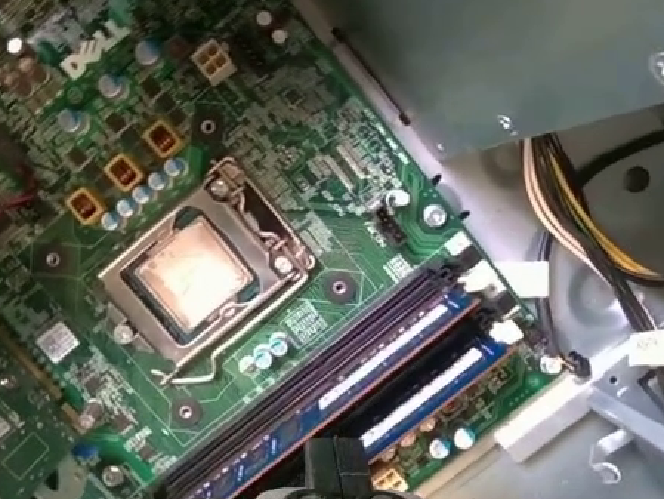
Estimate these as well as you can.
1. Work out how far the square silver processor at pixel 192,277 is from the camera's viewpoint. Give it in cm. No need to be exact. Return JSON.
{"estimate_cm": 21}
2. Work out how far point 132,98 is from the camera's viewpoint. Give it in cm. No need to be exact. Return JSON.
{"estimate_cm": 21}
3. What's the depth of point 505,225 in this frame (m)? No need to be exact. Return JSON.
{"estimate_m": 0.23}
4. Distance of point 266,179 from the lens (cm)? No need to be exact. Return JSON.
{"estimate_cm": 21}
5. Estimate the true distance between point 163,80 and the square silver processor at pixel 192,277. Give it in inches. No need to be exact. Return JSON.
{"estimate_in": 3}
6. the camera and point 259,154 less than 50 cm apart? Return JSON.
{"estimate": true}
